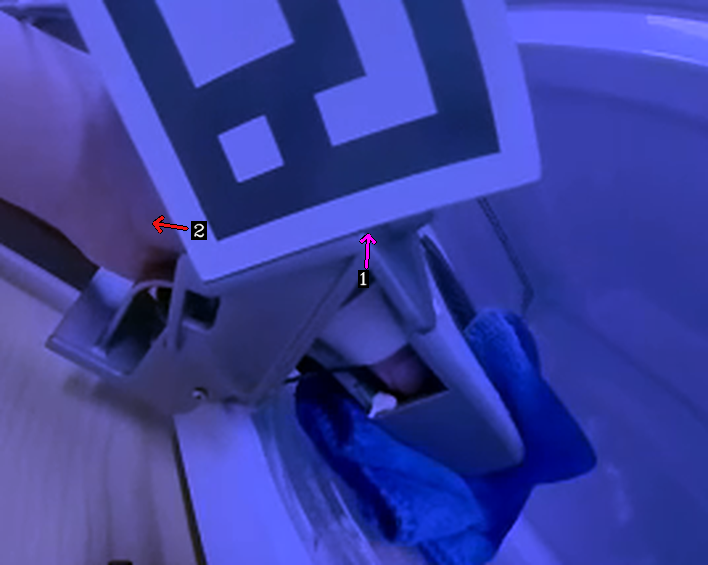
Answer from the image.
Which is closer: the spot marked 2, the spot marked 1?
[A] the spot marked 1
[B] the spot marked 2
[A]
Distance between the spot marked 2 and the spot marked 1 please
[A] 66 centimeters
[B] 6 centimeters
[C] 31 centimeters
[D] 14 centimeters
[B]
